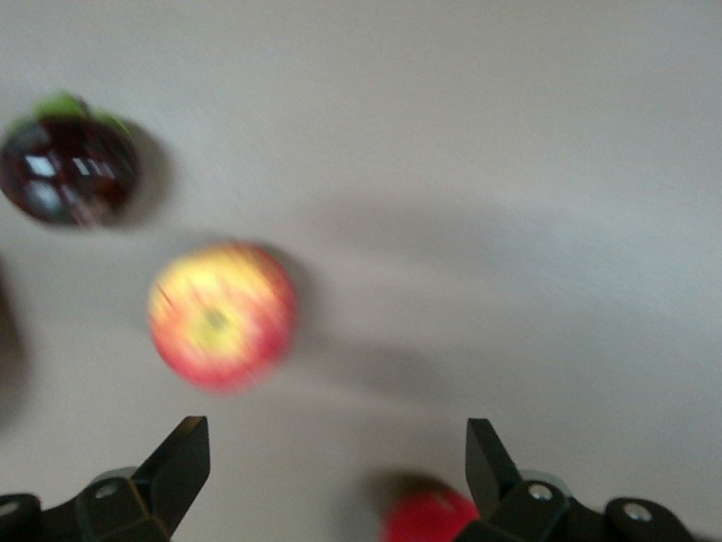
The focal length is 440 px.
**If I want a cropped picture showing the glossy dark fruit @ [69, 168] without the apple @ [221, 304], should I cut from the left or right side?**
right

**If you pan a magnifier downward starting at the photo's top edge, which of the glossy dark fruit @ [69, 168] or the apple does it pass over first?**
the glossy dark fruit

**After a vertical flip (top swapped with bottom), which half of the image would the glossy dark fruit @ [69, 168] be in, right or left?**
left

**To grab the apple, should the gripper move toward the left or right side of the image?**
left

